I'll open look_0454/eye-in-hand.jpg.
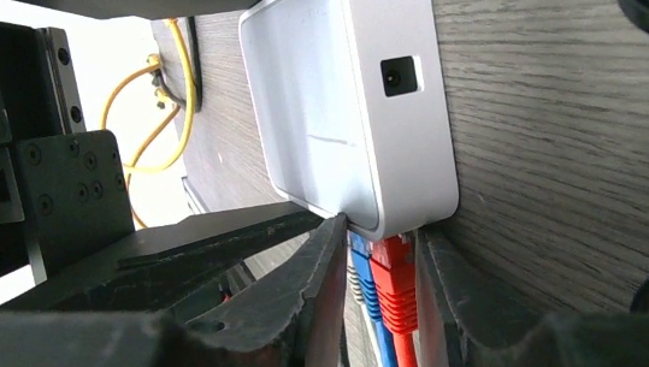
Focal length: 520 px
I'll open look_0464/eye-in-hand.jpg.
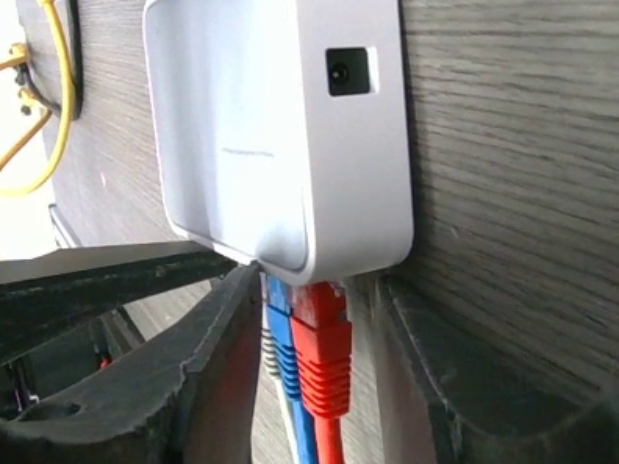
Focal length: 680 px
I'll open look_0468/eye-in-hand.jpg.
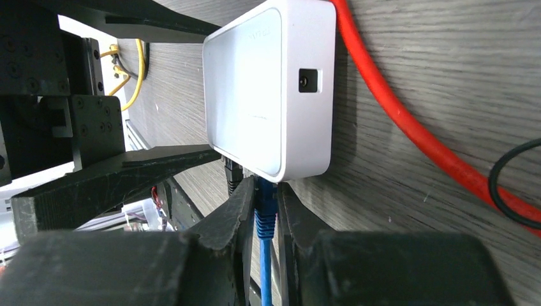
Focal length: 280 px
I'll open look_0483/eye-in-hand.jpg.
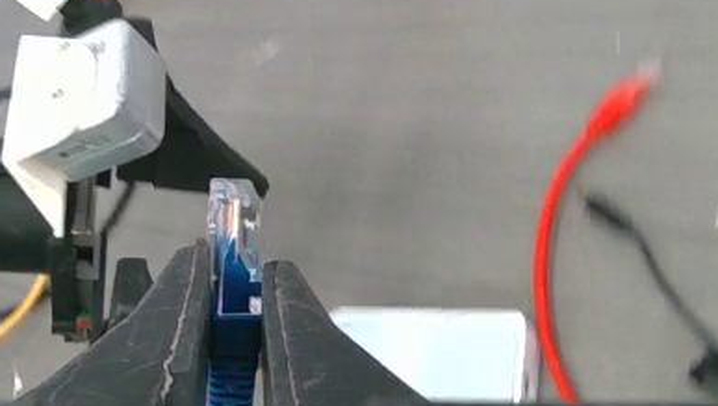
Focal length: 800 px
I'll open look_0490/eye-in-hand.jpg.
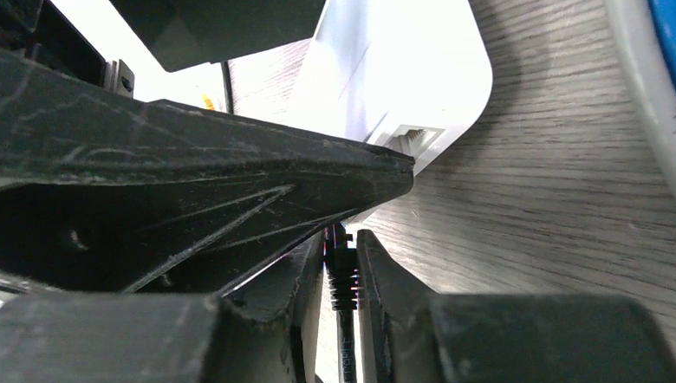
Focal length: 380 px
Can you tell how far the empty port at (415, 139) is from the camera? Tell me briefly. That's 10.0 centimeters.
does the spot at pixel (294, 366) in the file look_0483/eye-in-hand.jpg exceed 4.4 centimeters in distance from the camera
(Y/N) Y
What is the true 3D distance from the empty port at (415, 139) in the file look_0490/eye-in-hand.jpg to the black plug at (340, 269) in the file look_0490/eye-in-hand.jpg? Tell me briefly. Best guess: 5.3 centimeters.
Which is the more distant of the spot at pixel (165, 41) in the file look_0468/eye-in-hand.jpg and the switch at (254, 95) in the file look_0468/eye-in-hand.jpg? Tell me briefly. That's the spot at pixel (165, 41) in the file look_0468/eye-in-hand.jpg.
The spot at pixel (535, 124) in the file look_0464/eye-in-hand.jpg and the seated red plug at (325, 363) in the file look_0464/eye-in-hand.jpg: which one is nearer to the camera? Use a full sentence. The spot at pixel (535, 124) in the file look_0464/eye-in-hand.jpg is closer to the camera.
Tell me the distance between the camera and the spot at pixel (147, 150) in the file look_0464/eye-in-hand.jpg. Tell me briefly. The depth is 32.6 centimeters.
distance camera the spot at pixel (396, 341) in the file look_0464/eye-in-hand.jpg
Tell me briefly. Roughly 10.2 centimeters.
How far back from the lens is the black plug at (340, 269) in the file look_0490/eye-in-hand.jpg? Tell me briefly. 12.7 centimeters.
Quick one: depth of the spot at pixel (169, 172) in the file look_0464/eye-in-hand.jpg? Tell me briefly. About 19.9 centimeters.
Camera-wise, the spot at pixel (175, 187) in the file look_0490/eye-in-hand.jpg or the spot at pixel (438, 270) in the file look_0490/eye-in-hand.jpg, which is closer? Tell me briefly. the spot at pixel (175, 187) in the file look_0490/eye-in-hand.jpg
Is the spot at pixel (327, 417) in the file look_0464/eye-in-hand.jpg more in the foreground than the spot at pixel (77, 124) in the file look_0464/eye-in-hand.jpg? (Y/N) Y
